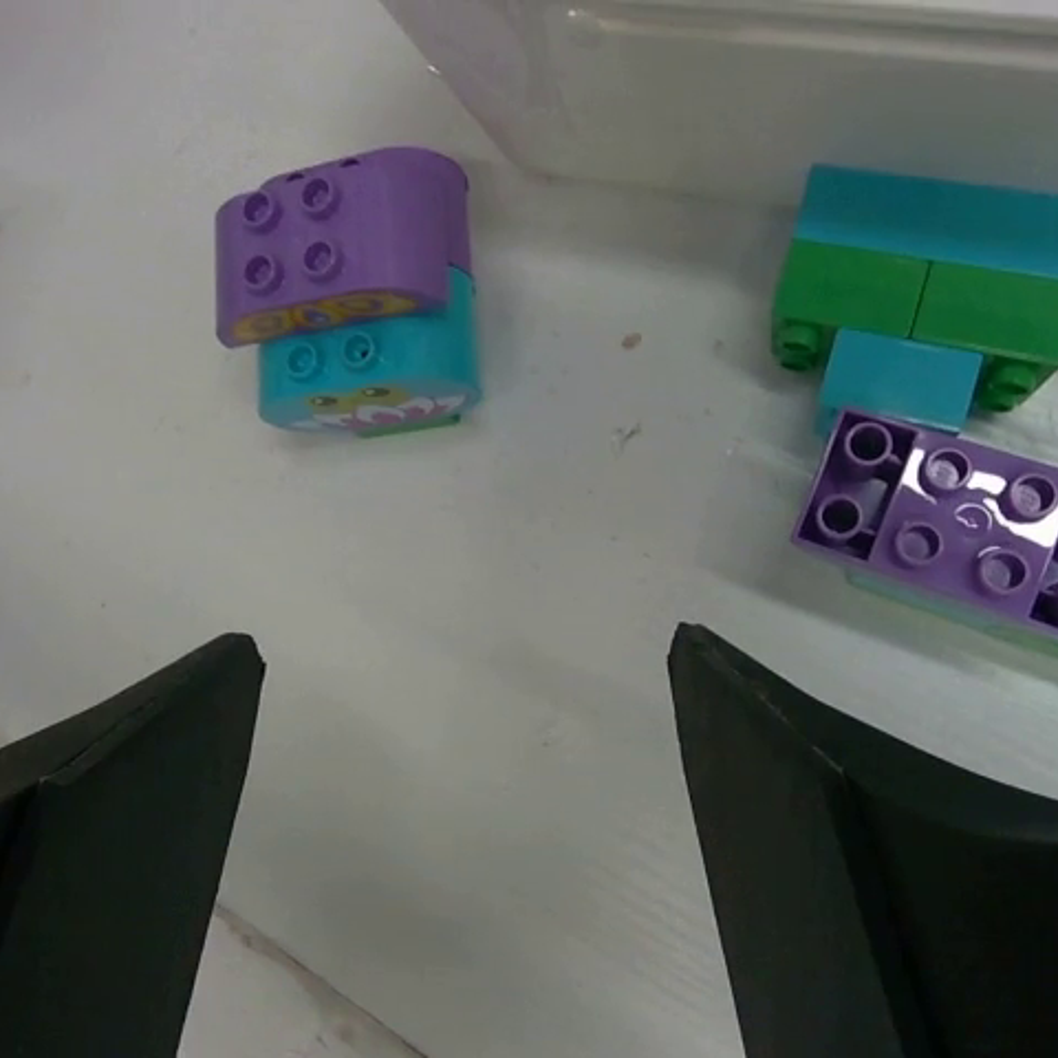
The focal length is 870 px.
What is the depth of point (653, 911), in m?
0.228
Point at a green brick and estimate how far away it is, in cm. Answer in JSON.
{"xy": [834, 287], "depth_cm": 20.3}
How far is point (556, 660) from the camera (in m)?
0.244
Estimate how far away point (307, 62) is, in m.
0.294
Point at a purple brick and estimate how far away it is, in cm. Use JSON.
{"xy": [1041, 545], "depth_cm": 16.8}
